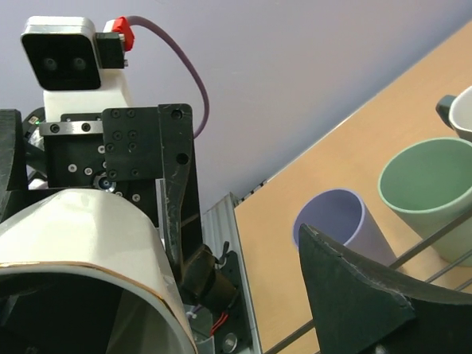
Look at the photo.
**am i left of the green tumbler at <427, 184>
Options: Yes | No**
Yes

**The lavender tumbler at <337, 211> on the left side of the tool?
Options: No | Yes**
No

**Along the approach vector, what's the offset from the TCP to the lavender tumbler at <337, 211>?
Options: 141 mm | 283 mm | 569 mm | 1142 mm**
141 mm

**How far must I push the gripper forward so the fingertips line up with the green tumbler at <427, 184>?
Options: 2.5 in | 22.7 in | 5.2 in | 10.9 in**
5.2 in

